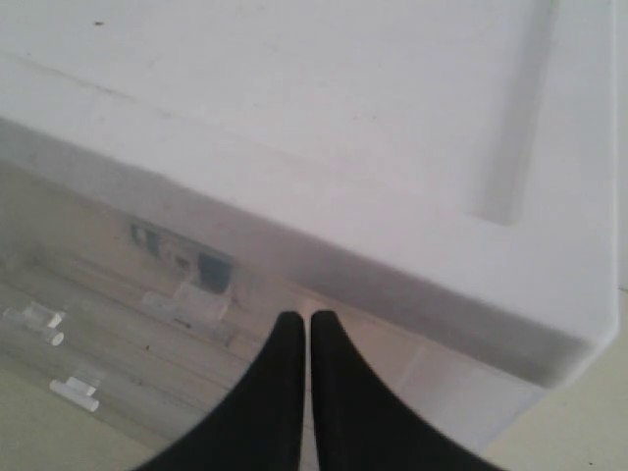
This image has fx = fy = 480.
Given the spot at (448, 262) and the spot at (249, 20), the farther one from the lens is the spot at (249, 20).
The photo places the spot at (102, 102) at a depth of 12 cm.
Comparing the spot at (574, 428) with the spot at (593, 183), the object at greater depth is the spot at (574, 428).
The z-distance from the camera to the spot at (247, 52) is 14 cm.
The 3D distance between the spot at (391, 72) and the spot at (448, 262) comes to 7 cm.
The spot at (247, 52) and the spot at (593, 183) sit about 9 cm from each other.
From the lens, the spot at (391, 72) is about 14 cm away.
